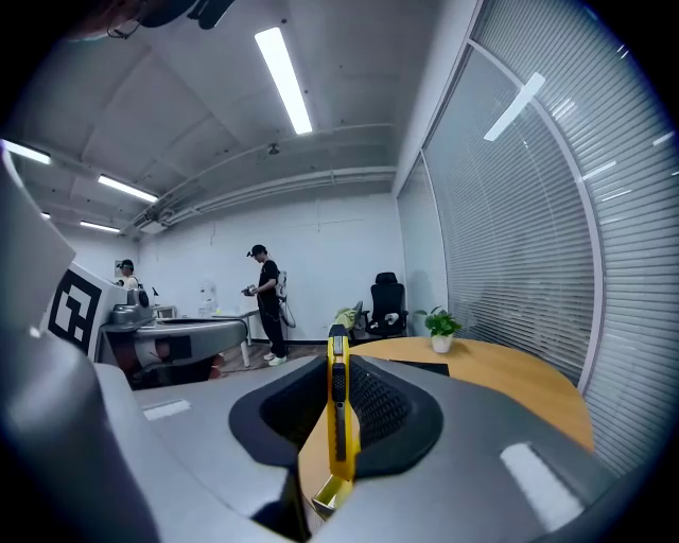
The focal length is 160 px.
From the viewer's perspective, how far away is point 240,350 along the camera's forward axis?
7.642ft

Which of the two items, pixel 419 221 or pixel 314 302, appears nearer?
pixel 419 221

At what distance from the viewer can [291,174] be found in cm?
271.4

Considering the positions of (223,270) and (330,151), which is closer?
(330,151)

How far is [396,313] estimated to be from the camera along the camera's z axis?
7.544 feet

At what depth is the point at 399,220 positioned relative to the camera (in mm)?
2450

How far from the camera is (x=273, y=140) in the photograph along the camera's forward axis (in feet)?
7.691

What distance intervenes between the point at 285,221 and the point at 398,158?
2.165m

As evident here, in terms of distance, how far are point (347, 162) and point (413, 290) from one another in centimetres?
244.9

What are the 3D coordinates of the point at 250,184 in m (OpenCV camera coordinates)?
(-1.866, -1.861, 2.855)

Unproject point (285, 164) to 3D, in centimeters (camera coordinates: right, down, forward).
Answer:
(-101.9, -203.6, 260.7)

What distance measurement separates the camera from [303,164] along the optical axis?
8.651 ft

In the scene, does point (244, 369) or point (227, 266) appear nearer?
point (244, 369)

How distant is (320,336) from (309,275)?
1.095 m

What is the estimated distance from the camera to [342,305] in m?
2.655

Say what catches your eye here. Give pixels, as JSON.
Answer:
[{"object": "yellow utility knife", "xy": [337, 424]}]

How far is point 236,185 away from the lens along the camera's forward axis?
286.0 centimetres

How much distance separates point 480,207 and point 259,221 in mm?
3287
